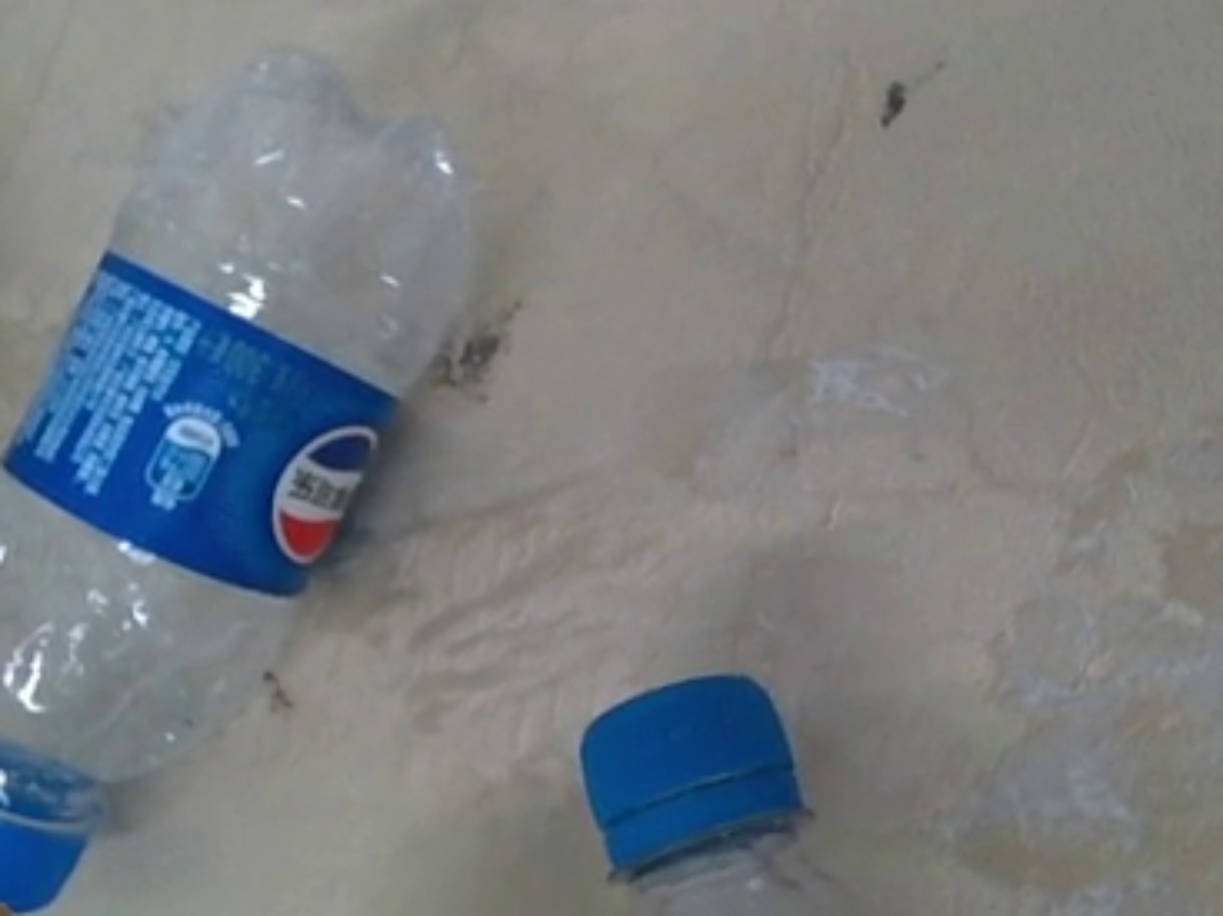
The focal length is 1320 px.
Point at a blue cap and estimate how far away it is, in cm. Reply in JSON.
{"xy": [691, 761], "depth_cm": 18.2}
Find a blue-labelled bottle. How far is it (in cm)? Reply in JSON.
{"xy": [291, 261], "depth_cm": 21.5}
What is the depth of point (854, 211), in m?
0.241
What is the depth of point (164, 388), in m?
0.212
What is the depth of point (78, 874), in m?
0.259
